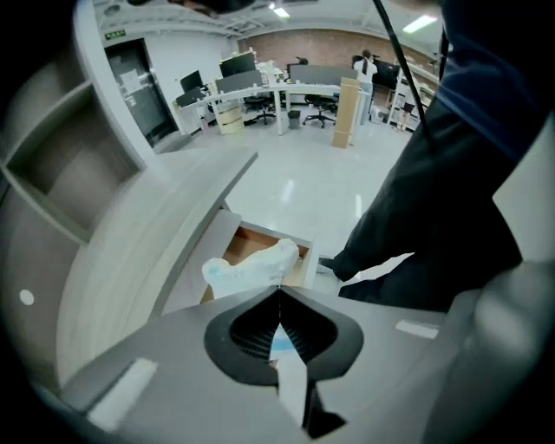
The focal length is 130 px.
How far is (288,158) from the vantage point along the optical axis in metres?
1.419

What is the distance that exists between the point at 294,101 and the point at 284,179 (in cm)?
355.9

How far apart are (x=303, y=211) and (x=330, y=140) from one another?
135.5cm

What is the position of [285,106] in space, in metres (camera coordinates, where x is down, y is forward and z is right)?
(-3.153, 2.879, 0.233)

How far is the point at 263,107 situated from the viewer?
2.177m

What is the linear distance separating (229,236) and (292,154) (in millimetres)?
1517

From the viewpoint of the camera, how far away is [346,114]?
3.745 ft

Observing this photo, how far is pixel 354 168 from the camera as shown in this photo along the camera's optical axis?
4.080 feet

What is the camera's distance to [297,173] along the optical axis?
125.7 cm

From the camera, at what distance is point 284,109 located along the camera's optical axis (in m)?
2.757

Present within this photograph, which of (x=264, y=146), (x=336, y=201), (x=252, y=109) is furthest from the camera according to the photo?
(x=252, y=109)

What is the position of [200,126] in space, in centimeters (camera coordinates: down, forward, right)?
(-232.2, 248.9, -185.7)

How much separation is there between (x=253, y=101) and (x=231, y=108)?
1.780 feet

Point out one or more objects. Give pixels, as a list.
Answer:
- open drawer (261, 246)

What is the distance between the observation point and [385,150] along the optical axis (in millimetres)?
1469

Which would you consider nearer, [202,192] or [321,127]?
[202,192]

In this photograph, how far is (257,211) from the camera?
3.413 ft

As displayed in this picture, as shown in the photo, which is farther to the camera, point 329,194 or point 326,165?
point 326,165
